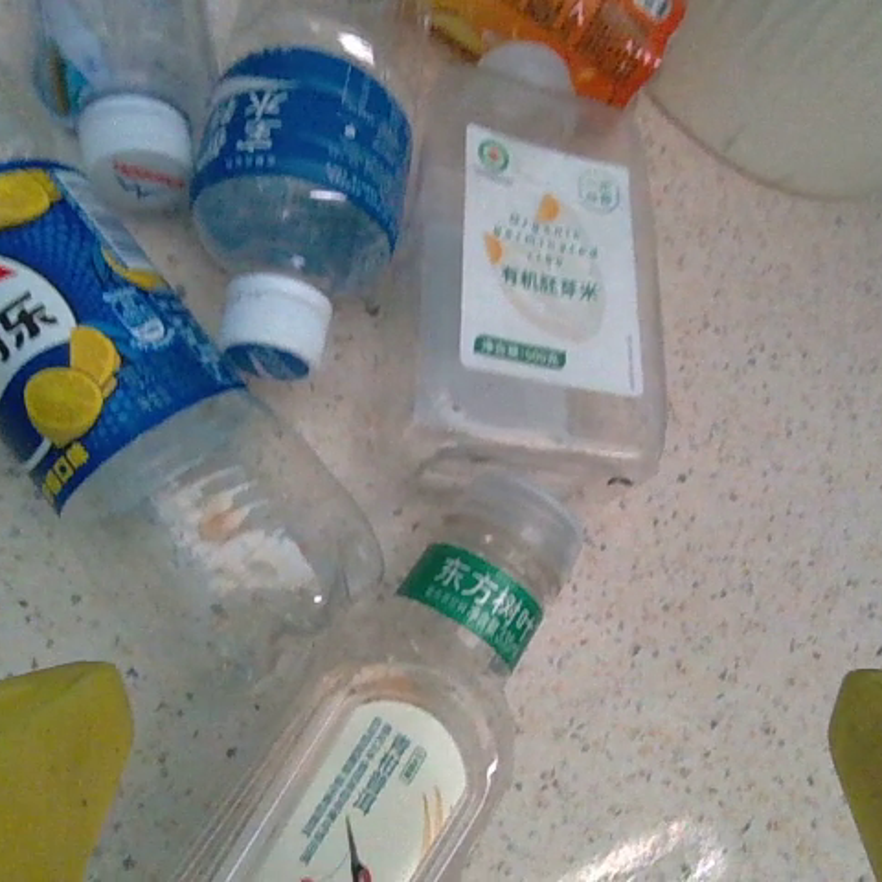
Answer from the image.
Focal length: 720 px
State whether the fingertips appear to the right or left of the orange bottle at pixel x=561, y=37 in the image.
left

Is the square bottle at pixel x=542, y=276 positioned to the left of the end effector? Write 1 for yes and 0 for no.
0

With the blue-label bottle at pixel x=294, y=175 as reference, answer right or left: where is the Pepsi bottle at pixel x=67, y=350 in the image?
left

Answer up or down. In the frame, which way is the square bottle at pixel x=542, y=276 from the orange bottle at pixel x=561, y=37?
down

